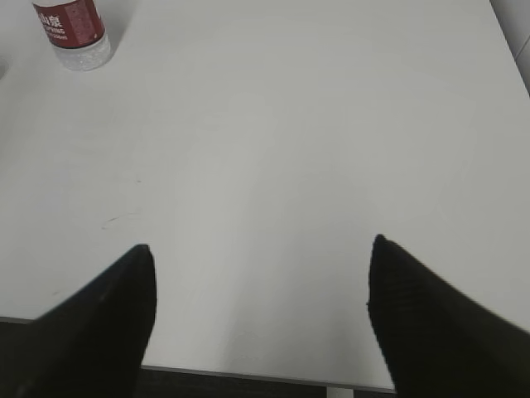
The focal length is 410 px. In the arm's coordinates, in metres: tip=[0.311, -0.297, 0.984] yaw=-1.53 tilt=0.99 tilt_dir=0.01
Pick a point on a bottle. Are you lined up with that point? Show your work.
Bottle: pixel (72, 24)
Spot straight below the gripper: (244, 371)
Error right in the picture ~ -0.183 m
Error up in the picture ~ 0.330 m
Picture right, in the arm's axes = (cos(yaw), sin(yaw)) = (cos(-1.53), sin(-1.53)) = (0.041, -0.999)
Picture up, in the arm's axes = (-sin(yaw), cos(yaw)) = (0.999, 0.041)
Move = error right * picture right + error up * picture up = -0.183 * (0.041, -0.999) + 0.330 * (0.999, 0.041) = (0.322, 0.196) m
New position = tip + move = (0.311, -0.297) + (0.322, 0.196) = (0.633, -0.101) m
Distance to move = sqrt(0.322**2 + 0.196**2) = 0.377 m
Lined up (within 0.02 m)? 0.377 >= 0.02, so no
